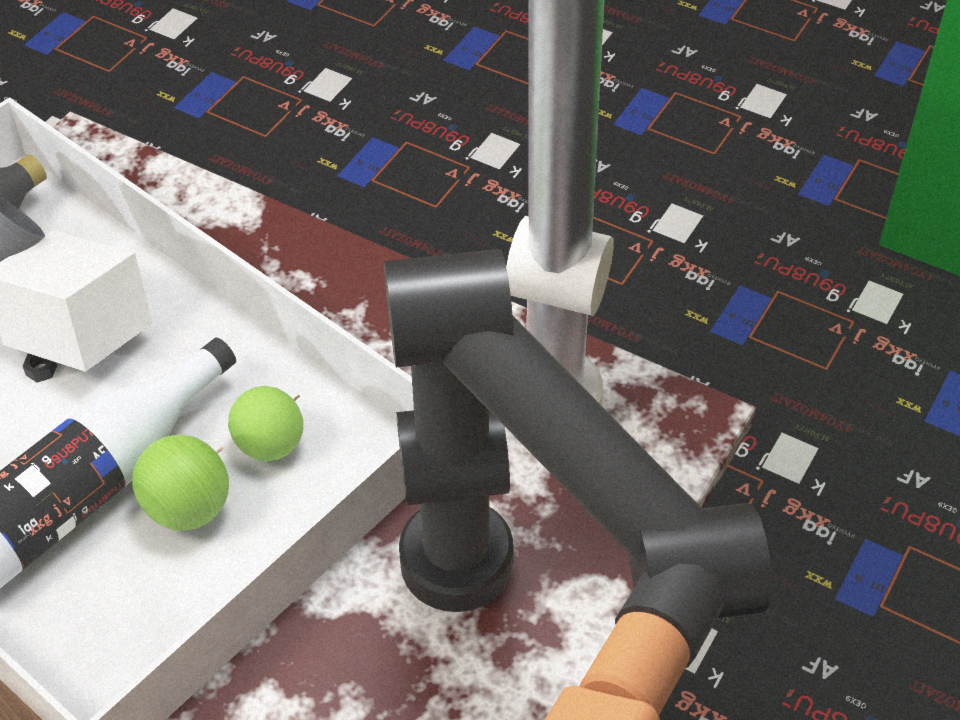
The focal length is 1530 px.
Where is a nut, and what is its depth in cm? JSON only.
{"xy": [38, 372], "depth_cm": 140.2}
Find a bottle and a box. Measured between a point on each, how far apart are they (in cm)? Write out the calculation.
Bottle: pixel (92, 457), depth ~ 127.4 cm
Box: pixel (71, 300), depth ~ 133.0 cm
Offset in the image plane ~ 13.7 cm
Depth offset = 133.0 - 127.4 = 5.6 cm
Total distance = sqrt(offset in the image plane**2 + depth offset**2) = sqrt(13.7**2 + 5.6**2) = 14.8 cm
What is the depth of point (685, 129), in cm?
252.1
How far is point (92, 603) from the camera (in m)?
1.264
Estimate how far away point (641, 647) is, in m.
0.922
